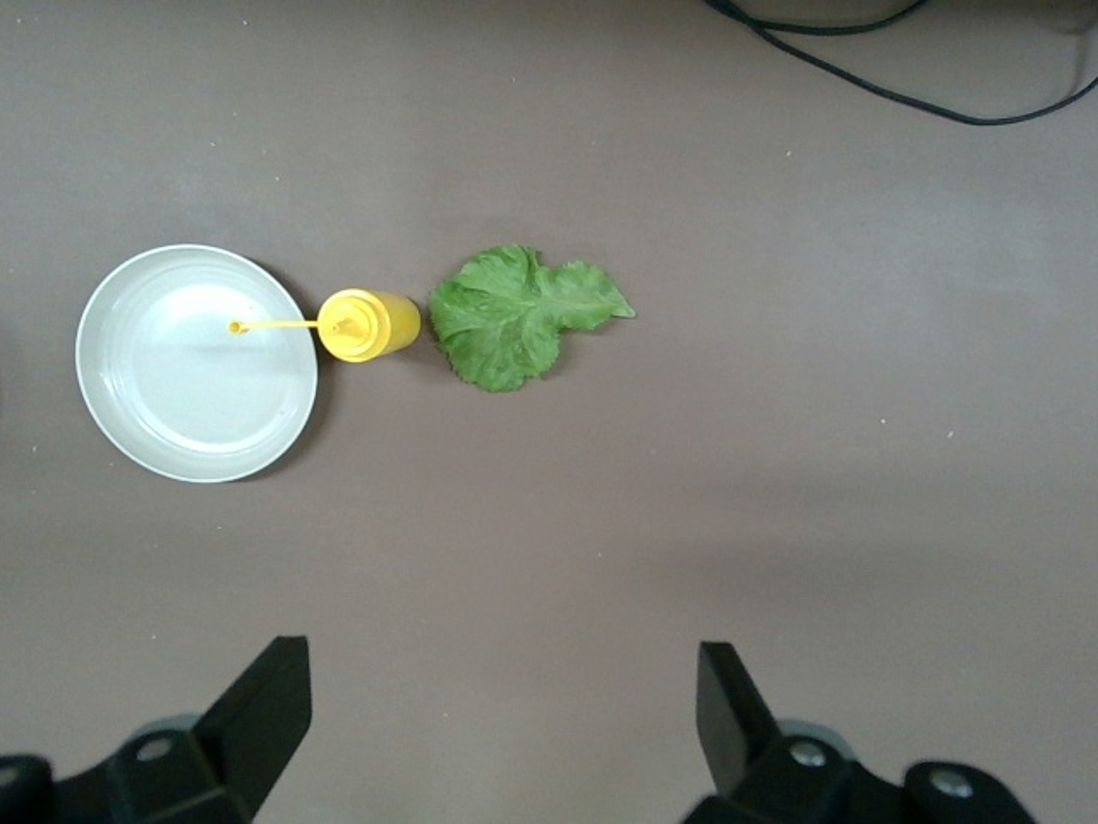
[INFO] breadth of the leaf located at <501, 313>: 142 millimeters.
[INFO] camera-to-leaf located at <501, 313> distance: 558 millimeters.
